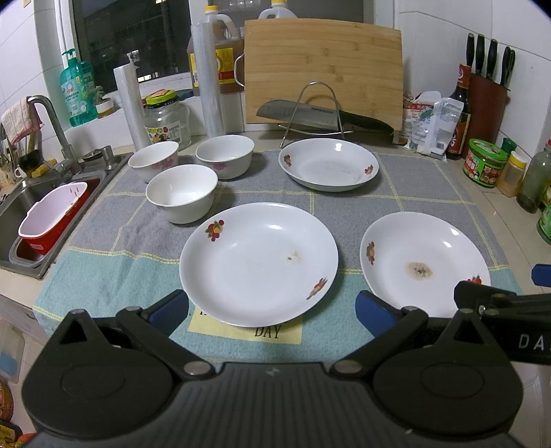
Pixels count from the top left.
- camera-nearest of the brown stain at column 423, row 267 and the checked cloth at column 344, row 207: The brown stain.
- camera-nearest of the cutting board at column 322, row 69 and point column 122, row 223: Point column 122, row 223.
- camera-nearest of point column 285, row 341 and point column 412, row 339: Point column 412, row 339.
